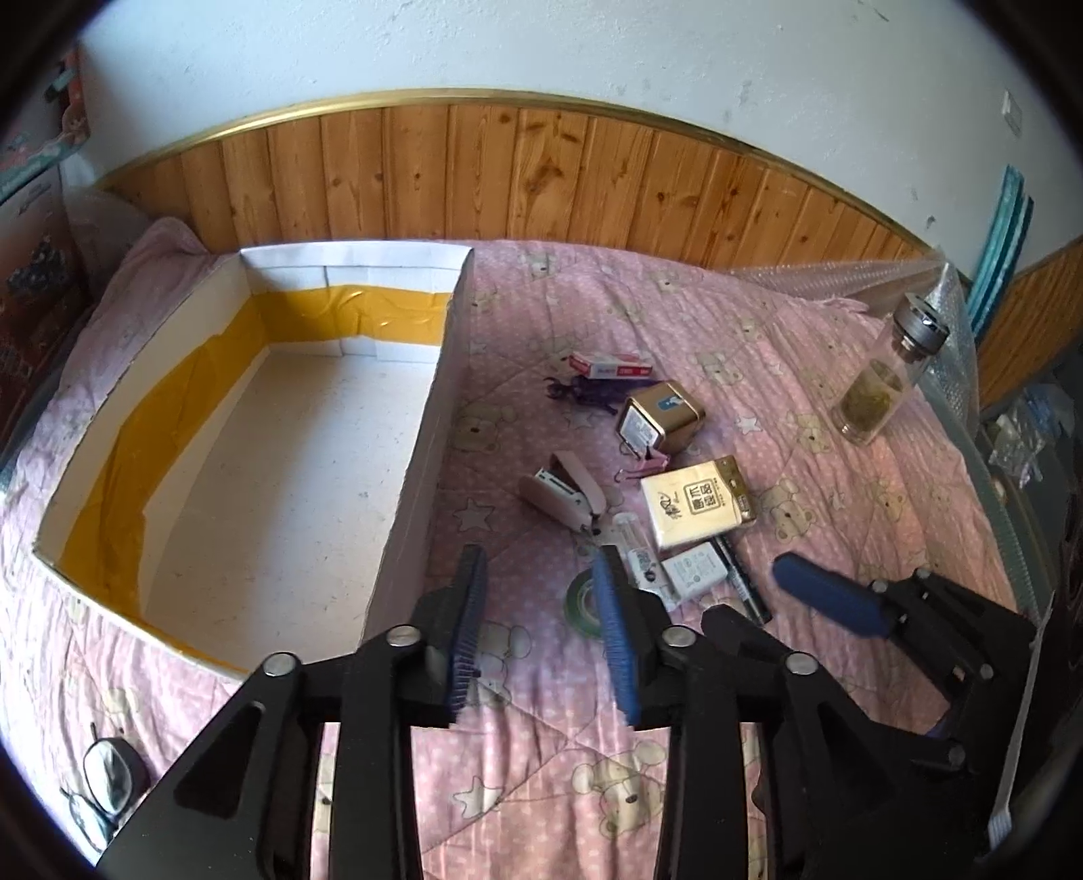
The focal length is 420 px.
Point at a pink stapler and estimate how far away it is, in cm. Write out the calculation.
Position in the image: (562, 490)
Edges: (539, 469), (600, 515)
Apparent span = √((600 − 539)² + (515 − 469)²) = 76 px
True span ≈ 5.4 cm
Depth = focal length × true span / apparent span = 420 × 5.4 / 76 = 29.8 cm
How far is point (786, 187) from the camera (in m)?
0.470
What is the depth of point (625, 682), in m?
0.071
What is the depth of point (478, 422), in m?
0.341
